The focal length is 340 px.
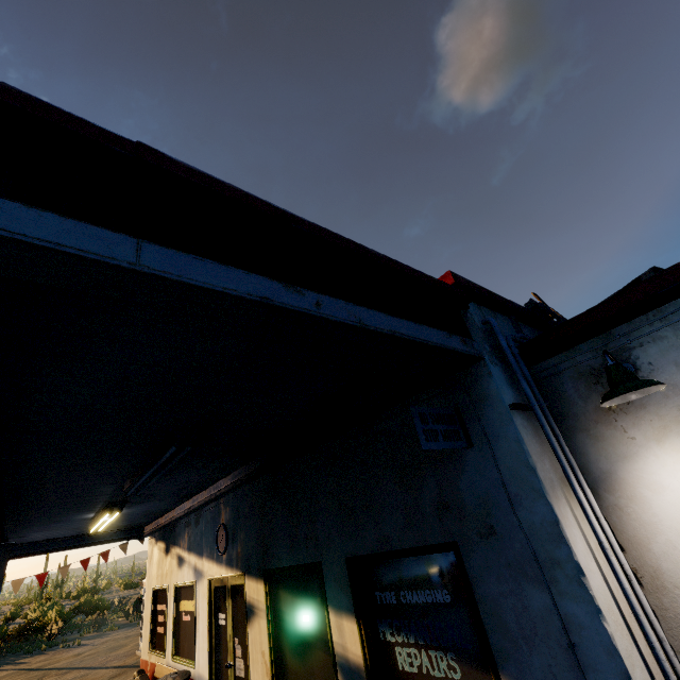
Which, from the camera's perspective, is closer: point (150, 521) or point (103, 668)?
point (150, 521)

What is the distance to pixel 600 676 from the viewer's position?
7.61 feet

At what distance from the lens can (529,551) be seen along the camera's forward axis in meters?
2.77

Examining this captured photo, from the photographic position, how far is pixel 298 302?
2.07 m

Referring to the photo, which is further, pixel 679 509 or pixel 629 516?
pixel 629 516

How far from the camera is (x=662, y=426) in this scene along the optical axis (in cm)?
293

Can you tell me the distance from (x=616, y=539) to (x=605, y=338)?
1831mm

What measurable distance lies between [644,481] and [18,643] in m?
36.4

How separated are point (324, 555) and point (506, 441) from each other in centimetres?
312

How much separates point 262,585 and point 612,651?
16.7ft

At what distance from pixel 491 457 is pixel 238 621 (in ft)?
20.4

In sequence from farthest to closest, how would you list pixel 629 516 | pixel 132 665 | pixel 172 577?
pixel 132 665
pixel 172 577
pixel 629 516

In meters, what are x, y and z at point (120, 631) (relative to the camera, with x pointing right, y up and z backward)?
(-14.19, -18.86, -21.98)

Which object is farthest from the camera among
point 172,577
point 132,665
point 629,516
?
point 132,665

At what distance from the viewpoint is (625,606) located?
8.55 feet

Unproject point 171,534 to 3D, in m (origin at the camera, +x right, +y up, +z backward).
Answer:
(-4.92, -5.70, -9.94)

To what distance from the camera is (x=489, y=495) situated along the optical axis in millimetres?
3092

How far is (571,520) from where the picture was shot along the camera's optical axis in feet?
9.07

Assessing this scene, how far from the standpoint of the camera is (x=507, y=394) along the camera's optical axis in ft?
10.6

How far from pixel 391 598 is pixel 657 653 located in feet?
7.48

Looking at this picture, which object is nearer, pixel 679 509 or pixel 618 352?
pixel 679 509

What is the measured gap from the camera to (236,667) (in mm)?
6152

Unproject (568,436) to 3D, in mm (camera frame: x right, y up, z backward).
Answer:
(2327, -977, -3455)
